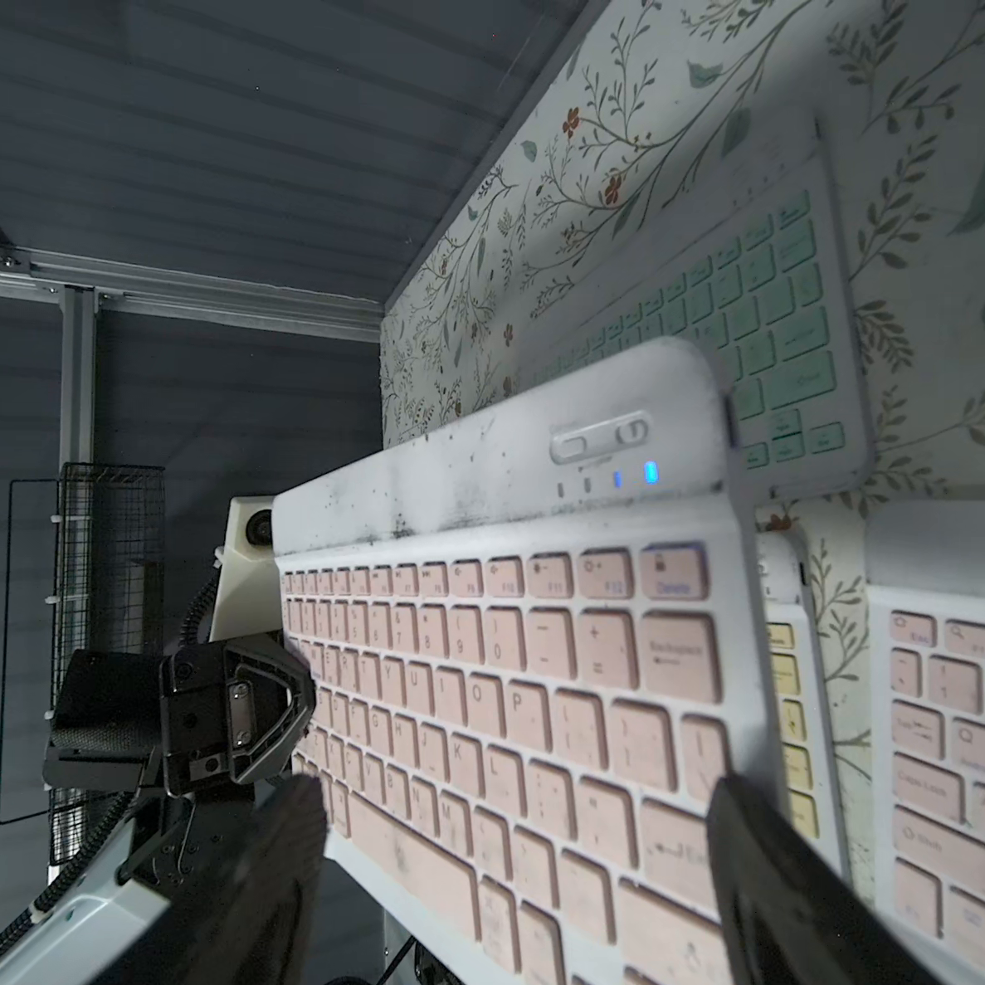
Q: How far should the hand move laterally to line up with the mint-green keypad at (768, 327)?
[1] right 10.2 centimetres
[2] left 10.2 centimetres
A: [1]
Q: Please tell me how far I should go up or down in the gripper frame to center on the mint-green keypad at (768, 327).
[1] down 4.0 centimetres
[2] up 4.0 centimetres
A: [2]
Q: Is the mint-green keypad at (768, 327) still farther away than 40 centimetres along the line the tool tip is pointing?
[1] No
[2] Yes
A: [1]
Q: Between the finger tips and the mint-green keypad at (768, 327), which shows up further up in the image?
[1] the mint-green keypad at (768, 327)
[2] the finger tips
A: [1]
